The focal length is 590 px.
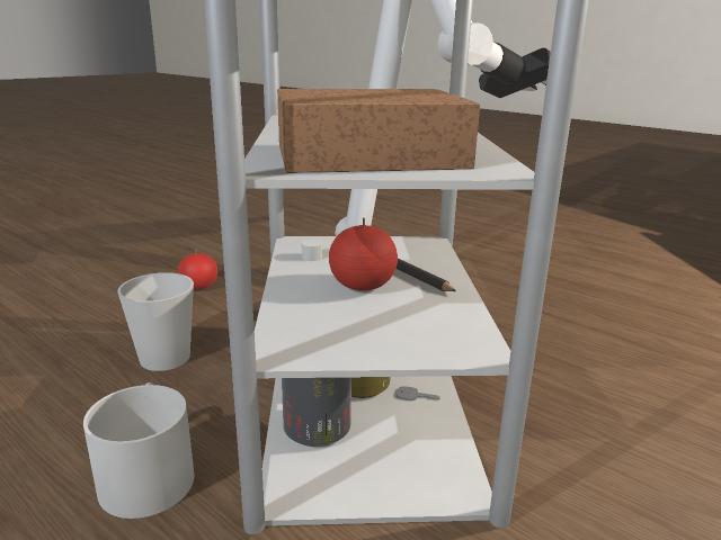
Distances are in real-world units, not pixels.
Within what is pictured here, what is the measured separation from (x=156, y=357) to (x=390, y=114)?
18.73 inches

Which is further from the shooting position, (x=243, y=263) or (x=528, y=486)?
(x=528, y=486)

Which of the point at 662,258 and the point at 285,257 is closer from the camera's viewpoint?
the point at 285,257

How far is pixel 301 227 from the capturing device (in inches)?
50.60

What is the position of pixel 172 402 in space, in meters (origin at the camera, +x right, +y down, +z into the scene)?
(-0.181, 0.128, 0.568)

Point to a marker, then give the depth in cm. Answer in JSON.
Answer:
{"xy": [424, 276], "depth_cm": 61.7}

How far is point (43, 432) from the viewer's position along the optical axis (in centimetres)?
63.0

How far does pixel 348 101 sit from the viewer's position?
41.7 cm

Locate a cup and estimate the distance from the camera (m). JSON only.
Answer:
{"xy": [159, 318], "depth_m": 0.708}

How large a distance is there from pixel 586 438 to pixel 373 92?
1.418 feet

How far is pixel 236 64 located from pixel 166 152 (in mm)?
1766

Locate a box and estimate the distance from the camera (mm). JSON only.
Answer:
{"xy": [375, 129], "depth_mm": 417}

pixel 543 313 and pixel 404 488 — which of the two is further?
pixel 543 313

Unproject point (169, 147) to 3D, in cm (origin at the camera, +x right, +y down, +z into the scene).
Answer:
(-67.6, -43.3, 208.5)

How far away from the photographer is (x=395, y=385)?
0.71 meters

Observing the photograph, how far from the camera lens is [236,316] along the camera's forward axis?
0.43m

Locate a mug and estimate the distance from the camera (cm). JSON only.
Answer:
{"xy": [144, 462], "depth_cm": 50.4}

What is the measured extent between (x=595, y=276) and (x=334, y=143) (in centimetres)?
78.9

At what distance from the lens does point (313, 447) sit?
607 mm

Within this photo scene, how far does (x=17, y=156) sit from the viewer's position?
190.1 centimetres

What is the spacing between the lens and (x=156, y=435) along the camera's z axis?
0.50 metres
